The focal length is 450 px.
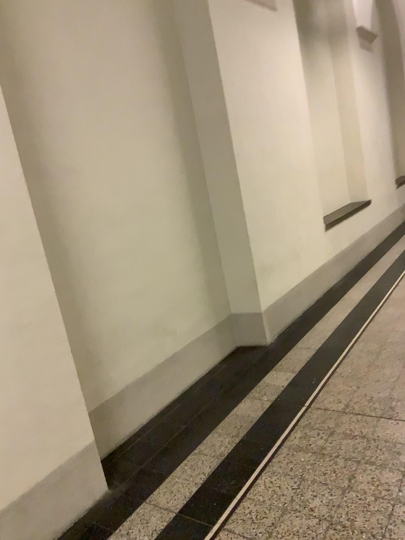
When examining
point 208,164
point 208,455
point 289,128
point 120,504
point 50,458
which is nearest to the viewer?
point 50,458

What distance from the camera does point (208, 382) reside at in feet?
10.8

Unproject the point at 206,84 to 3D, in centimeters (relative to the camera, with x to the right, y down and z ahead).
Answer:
(4, -136, 340)

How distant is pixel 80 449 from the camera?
2.15 meters

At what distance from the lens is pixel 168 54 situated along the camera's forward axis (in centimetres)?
332

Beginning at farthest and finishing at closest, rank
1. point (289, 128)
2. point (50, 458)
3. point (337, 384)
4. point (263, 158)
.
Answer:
point (289, 128) > point (263, 158) > point (337, 384) > point (50, 458)

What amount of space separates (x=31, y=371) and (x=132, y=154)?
1566 millimetres

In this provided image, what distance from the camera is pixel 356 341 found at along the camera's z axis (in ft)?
11.2

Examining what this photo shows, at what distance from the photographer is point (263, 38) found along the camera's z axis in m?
4.03

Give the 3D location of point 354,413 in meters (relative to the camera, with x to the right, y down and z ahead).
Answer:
(0.86, 0.84, 2.51)

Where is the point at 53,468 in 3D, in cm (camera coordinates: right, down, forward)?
(-67, 92, 203)

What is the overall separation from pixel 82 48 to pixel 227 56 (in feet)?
4.40

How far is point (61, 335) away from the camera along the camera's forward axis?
6.85 ft

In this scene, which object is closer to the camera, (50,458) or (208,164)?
(50,458)

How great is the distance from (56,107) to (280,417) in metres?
2.15

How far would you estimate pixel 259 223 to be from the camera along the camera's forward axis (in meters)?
3.77

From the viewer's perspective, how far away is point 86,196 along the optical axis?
2.60m

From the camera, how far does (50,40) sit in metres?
2.44

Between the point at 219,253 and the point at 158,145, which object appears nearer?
the point at 158,145

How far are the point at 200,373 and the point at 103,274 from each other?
4.00 ft

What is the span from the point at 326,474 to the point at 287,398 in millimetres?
744

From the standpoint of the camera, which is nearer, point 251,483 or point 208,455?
point 251,483

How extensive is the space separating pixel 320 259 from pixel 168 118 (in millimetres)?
2413
